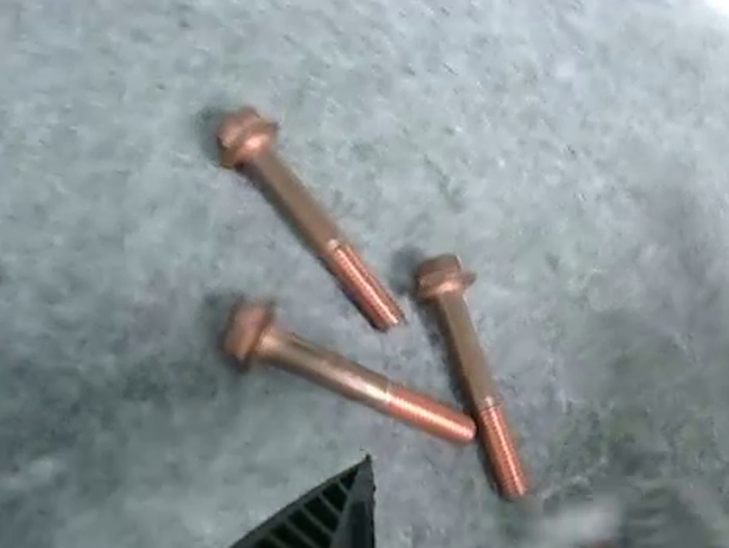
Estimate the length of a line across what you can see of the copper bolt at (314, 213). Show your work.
True size ≈ 6.8 cm
Opposite edges: (226, 119), (392, 296)
Size in the image = √((392 − 226)² + (296 − 119)²) = 243 px
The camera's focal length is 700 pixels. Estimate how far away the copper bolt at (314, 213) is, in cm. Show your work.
Depth = focal length × true size / size in the image = 700 × 6.8 / 243 = 19.6 cm
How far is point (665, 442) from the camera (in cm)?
24.1
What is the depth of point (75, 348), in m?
0.172
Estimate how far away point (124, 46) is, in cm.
21.1
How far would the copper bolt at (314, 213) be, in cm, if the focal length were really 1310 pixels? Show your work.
Depth = focal length × true size / size in the image = 1310 × 6.8 / 243 = 36.7 cm
